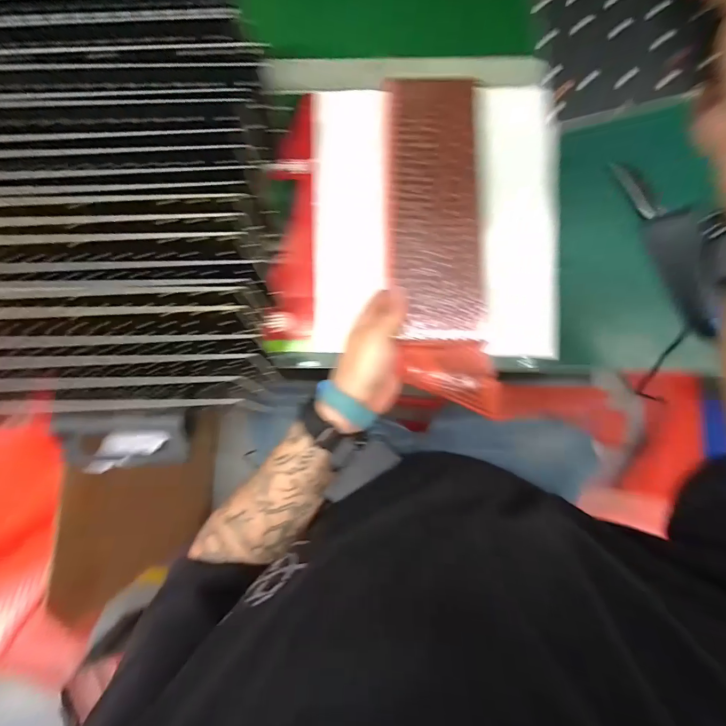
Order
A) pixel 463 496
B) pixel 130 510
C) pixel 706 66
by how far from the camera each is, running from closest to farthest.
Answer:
pixel 706 66 < pixel 463 496 < pixel 130 510

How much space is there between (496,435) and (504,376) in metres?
0.093

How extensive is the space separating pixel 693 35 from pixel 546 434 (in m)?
0.425

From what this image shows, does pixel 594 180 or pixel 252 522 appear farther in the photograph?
pixel 594 180

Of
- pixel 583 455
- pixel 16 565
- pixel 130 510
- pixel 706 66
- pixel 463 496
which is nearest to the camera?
pixel 706 66

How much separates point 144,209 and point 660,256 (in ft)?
1.255

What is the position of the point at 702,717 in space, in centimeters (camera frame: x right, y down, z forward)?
(12.7, 13.3, 13.6)

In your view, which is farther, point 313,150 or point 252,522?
point 313,150

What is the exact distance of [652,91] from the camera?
0.680 ft

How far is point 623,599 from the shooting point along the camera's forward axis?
7.06 inches

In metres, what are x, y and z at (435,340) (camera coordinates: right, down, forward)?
(0.070, -0.022, 0.350)

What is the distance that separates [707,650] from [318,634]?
17.7cm

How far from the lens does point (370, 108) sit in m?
0.394

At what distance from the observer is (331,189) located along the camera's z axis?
0.404 meters

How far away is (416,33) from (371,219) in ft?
1.341

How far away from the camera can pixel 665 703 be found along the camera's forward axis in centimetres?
14.1

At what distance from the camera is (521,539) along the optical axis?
24.0 centimetres

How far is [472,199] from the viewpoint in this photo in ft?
1.218

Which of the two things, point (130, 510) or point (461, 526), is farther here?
point (130, 510)

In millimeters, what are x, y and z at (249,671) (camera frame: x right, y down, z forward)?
(-59, 161, 189)

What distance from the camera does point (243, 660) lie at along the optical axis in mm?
196

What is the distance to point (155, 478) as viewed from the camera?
29.24 inches

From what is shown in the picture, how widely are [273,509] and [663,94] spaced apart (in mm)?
402
